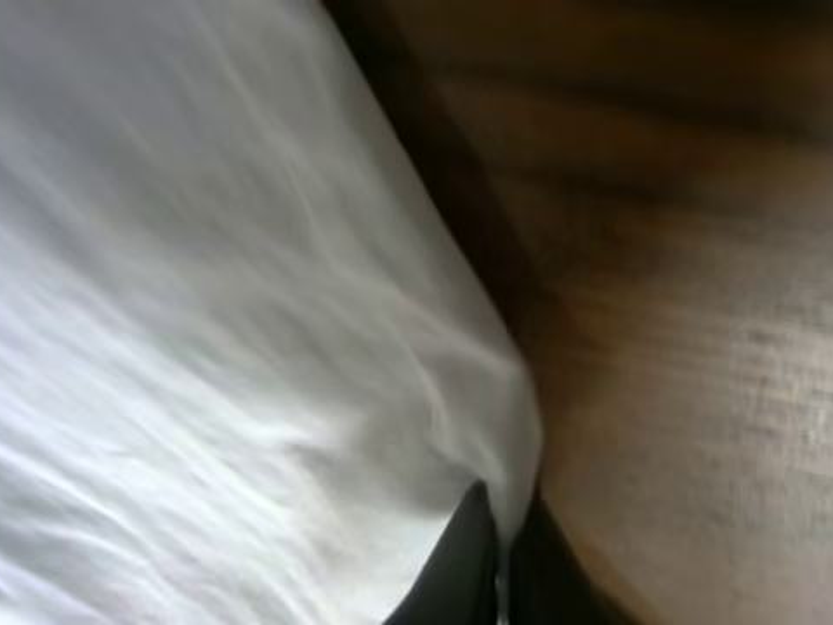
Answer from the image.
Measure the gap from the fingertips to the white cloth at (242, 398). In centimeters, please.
That's about 5.0 centimeters.
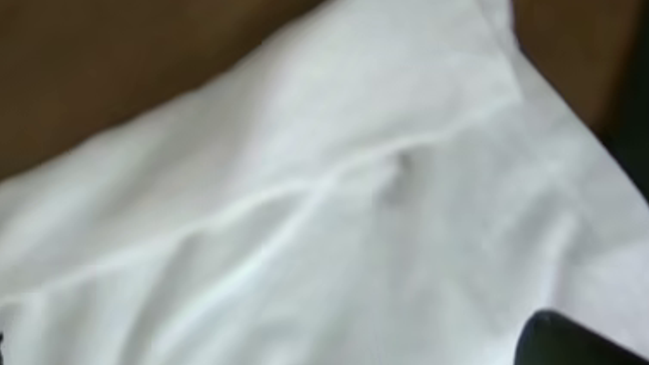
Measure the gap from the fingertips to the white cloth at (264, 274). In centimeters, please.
That's about 13.8 centimeters.
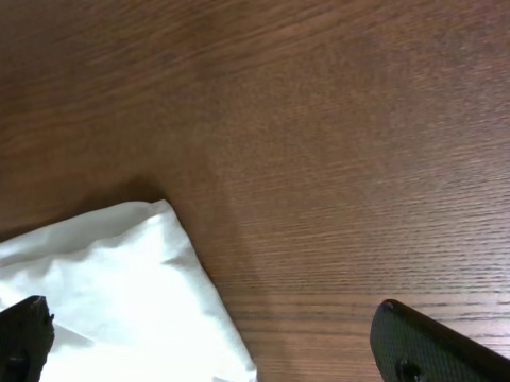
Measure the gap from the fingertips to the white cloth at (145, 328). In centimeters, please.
That's about 18.8 centimeters.
